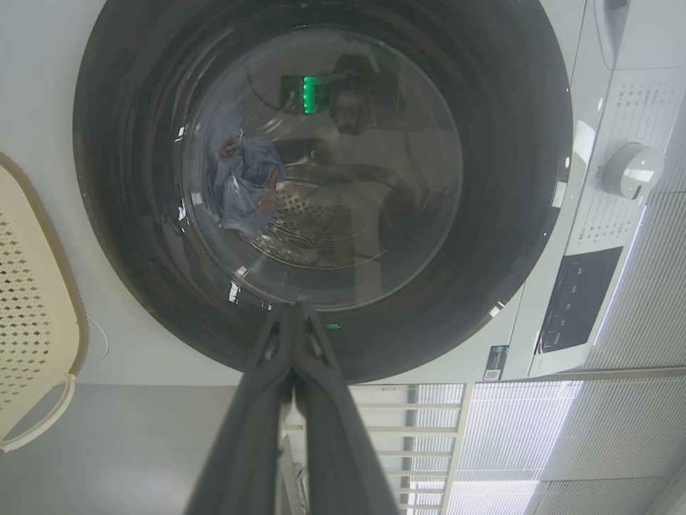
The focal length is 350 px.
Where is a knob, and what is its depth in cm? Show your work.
Pixel: (634, 169)
Edges: (623, 197), (642, 144)
Apparent size = √((642 - 623)² + (197 - 144)²) = 56 px
Physical size ≈ 5.5 cm
Depth = focal length · physical size / apparent size = 350 · 5.5 / 56 = 34.4 cm
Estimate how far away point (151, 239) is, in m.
0.392
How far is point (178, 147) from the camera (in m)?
0.363
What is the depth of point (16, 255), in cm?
42.8
